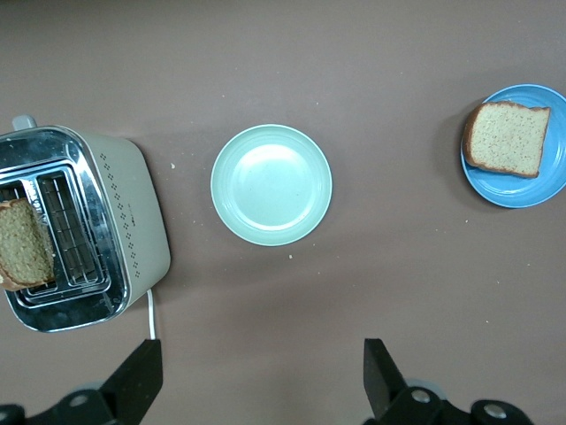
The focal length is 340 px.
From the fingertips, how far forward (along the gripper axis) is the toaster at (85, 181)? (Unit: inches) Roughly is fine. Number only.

10

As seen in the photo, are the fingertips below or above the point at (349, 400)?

Above.

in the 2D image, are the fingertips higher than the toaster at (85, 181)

No.

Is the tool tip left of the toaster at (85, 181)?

No.

